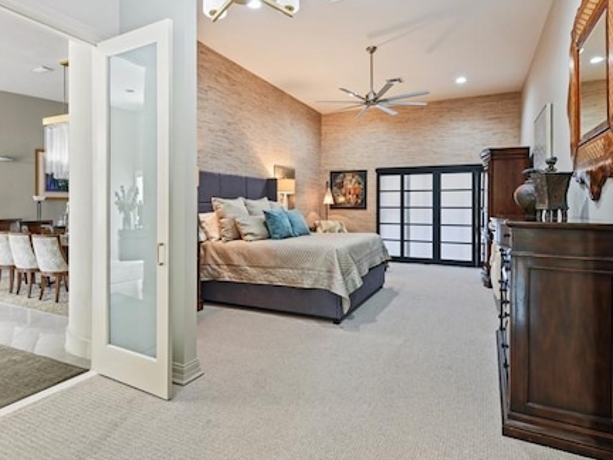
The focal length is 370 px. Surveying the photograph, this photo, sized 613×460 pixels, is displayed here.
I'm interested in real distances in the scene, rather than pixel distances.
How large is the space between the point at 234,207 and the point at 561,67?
12.5 ft

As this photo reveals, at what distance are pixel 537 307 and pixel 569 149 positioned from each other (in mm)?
1776

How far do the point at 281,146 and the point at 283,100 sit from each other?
0.91 metres

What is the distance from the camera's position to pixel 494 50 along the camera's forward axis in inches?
203

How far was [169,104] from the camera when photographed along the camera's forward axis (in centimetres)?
228

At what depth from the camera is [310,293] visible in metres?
4.00

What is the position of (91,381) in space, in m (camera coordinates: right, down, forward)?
(-1.50, 1.05, 2.68)

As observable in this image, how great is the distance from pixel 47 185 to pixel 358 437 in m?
8.25

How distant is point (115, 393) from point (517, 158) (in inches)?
216

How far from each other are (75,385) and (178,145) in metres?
1.77

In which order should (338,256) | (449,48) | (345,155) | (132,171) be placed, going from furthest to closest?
(345,155)
(449,48)
(338,256)
(132,171)

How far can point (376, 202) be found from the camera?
8373 mm

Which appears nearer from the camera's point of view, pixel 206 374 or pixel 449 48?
pixel 206 374

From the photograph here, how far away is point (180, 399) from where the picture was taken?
2423 mm

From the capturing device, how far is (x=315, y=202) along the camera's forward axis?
852 cm

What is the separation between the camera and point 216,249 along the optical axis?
176 inches

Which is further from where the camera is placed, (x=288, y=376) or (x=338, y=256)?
(x=338, y=256)

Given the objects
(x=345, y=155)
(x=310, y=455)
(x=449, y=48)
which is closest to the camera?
(x=310, y=455)

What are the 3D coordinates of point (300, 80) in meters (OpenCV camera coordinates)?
(-0.11, -2.66, 6.49)

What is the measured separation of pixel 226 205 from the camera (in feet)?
15.6

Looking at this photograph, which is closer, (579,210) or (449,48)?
(579,210)

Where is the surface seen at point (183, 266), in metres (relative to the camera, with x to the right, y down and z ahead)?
(-0.84, 0.24, 2.58)

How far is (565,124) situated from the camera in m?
3.25
